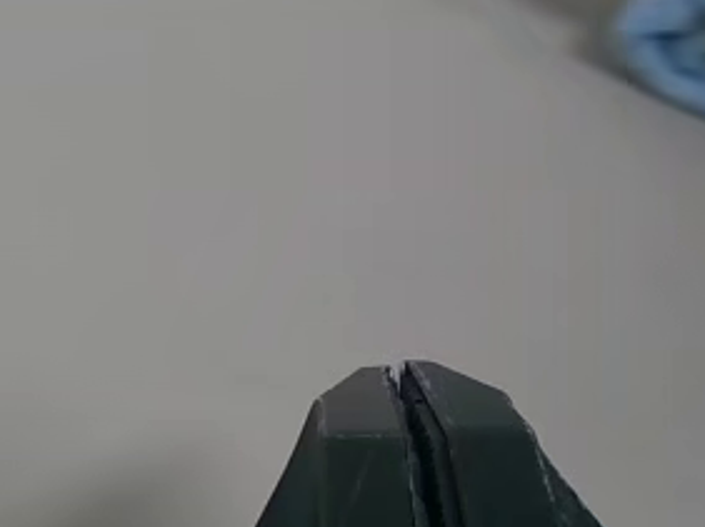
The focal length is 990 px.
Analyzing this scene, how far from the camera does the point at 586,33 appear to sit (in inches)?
14.61

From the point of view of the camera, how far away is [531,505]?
0.230 feet

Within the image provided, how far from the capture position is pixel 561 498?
72mm

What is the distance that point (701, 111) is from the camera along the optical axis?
340 millimetres

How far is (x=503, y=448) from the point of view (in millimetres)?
75

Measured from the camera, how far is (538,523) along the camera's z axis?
6.9 centimetres

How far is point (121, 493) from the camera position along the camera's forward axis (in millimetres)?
130

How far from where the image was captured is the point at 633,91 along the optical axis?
0.339 metres
